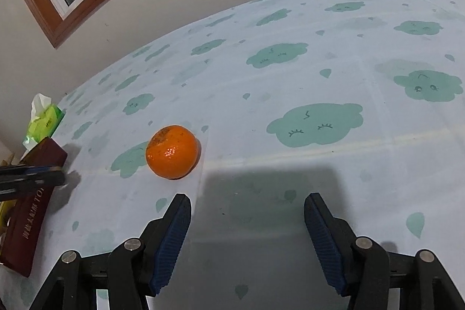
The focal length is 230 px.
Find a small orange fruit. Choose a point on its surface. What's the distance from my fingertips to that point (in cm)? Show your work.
Where the fingertips would meet: pixel (249, 202), depth ≈ 12.9 cm
Small orange fruit: pixel (174, 150), depth ≈ 16.0 cm
Ahead = object depth - fingertip depth = 16.0 - 12.9 = 3.1 cm
Right of the fingertips ≈ -5.3 cm
Down from the fingertips ≈ -2.8 cm
Straight-line distance = √(ahead² + right² + down²) = √(3.1² + (-5.3)² + (-2.8)²) = 6.7 cm
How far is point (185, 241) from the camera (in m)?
0.136
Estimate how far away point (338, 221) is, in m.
0.085
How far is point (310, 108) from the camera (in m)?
0.176
